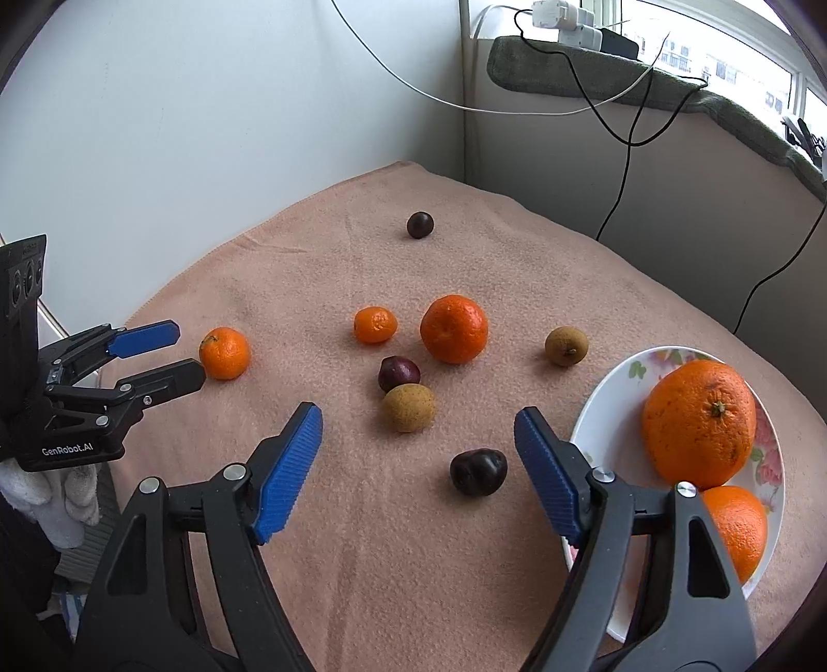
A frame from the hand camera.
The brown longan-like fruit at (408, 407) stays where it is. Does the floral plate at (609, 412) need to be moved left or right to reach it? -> Left
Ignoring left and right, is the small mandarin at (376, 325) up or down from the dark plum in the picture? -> Up
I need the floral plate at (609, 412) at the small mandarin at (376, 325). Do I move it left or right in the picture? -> Left
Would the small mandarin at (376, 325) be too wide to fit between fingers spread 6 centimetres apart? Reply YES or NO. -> NO
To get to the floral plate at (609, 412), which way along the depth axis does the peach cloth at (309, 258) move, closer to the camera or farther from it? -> Closer
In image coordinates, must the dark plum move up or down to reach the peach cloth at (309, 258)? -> Up
